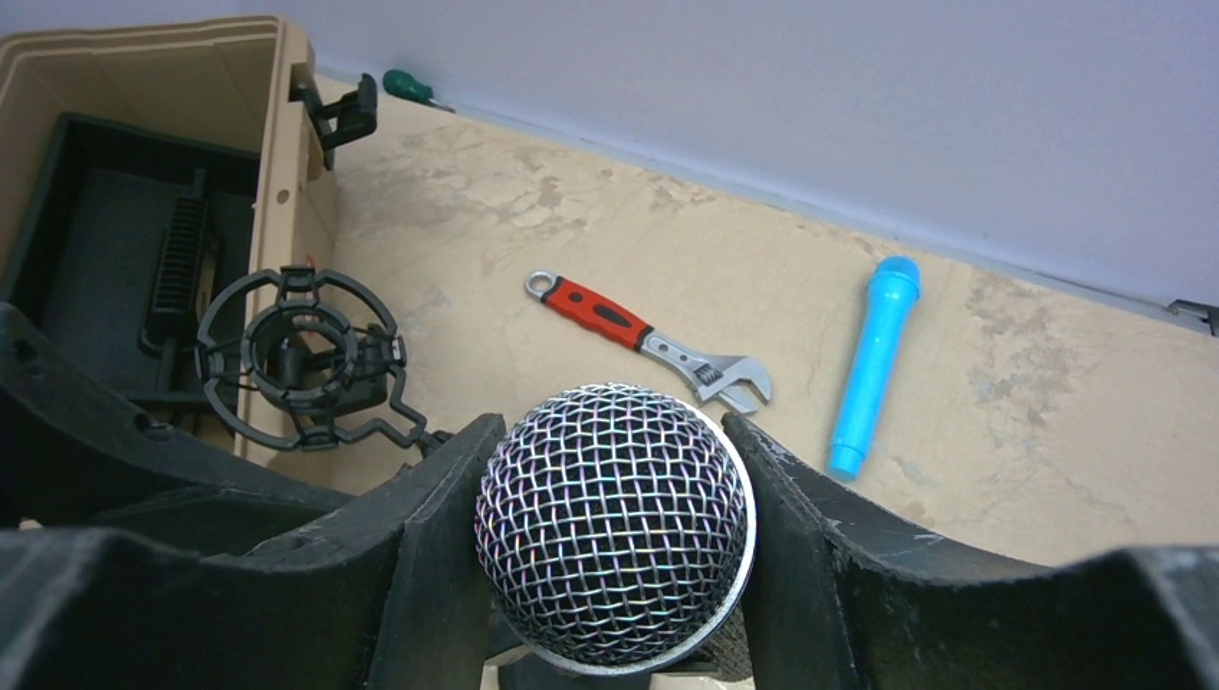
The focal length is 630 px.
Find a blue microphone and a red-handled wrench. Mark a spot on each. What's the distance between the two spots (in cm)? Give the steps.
Blue microphone: pixel (894, 279), depth ≈ 58.6 cm
Red-handled wrench: pixel (718, 374), depth ≈ 56.1 cm
Difference across the image ≈ 19.3 cm
Depth difference = 58.6 - 56.1 = 2.5 cm
Total distance = √(difference across the image² + depth difference²) = √(19.3² + 2.5²) = 19.5 cm
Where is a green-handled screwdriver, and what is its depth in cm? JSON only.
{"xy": [400, 85], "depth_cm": 76.0}
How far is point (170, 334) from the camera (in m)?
0.500
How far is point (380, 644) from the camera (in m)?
0.071
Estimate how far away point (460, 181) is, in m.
0.689
